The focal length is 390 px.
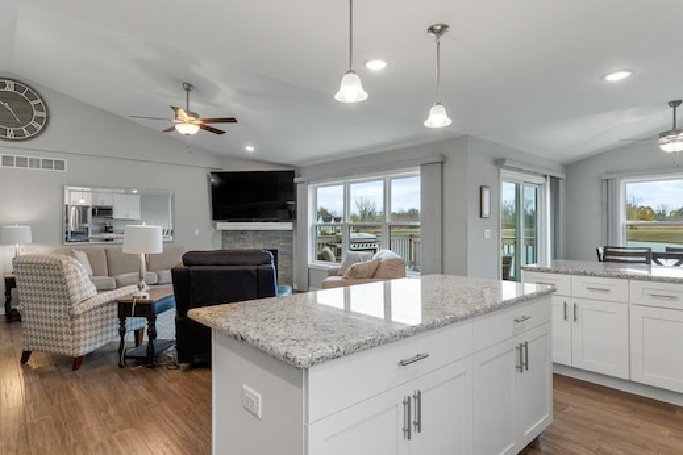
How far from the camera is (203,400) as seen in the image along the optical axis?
2.68 meters

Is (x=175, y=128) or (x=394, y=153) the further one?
(x=394, y=153)

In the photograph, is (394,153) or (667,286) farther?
(394,153)

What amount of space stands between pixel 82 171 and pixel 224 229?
2482 mm

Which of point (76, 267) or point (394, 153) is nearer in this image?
point (76, 267)

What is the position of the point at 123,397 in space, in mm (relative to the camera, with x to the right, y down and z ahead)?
(-1549, 1209, 2712)

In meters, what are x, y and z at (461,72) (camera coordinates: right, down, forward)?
(0.92, -1.19, 3.08)

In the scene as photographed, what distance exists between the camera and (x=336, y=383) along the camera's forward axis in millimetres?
1121

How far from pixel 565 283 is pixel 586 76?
1.62 metres

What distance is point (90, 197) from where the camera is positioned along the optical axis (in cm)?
624

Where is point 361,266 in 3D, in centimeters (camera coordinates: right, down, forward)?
(22, 44, 434)

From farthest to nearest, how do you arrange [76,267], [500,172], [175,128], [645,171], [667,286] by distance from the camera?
[645,171] → [500,172] → [175,128] → [76,267] → [667,286]

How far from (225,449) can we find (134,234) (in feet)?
8.59

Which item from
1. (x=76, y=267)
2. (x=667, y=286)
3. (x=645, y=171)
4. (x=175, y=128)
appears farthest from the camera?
(x=645, y=171)

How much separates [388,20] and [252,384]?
83.4 inches

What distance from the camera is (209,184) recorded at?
7465 mm

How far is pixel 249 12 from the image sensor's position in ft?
7.48

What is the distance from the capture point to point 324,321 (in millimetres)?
1409

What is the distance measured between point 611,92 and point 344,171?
152 inches

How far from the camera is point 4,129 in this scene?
5.50m

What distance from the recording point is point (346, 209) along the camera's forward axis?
23.0ft

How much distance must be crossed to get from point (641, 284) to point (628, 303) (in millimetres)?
153

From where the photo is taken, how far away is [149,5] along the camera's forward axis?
7.37 feet
